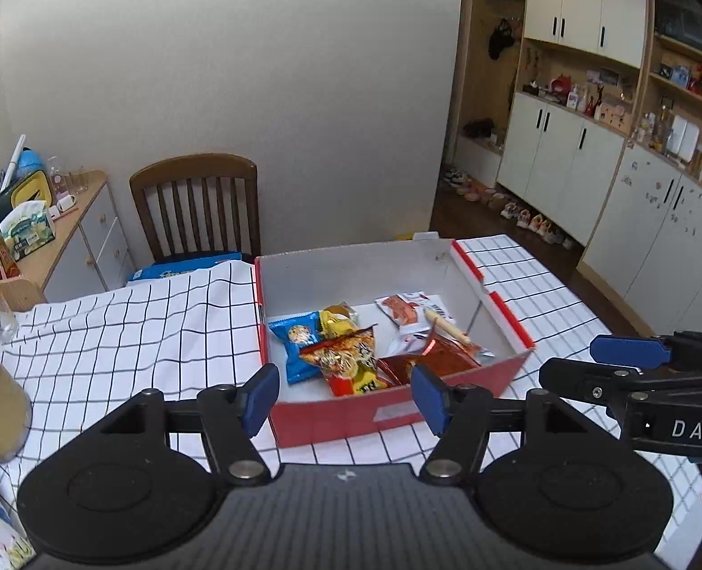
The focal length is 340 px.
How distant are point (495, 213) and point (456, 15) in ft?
5.71

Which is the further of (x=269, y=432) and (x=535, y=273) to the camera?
(x=535, y=273)

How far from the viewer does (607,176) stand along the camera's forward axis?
1494mm

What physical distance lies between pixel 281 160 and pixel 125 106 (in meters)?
0.57

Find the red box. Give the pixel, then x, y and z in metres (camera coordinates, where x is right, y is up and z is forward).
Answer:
(394, 416), at (0.044, -0.133, 0.319)

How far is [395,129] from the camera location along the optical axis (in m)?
1.14

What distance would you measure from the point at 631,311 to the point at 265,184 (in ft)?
6.88

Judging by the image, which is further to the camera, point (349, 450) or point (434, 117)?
point (434, 117)

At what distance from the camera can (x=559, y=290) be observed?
553mm

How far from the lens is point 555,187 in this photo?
1923mm

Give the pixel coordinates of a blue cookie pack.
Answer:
(295, 345)

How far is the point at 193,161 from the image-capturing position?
36.01 inches

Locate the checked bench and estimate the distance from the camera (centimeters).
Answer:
(124, 341), 40.5 centimeters

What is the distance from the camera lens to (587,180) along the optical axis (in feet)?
5.42

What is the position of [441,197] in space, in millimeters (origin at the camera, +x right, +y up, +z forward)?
(728, 705, 2563)

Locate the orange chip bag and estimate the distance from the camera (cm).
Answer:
(349, 363), 33.3 cm

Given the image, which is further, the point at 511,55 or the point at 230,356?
the point at 511,55

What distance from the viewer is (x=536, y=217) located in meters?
2.18

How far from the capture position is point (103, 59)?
2.013 feet

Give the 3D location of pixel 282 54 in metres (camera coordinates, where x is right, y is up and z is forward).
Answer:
(-0.204, 0.708, 0.838)

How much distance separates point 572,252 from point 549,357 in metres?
2.08
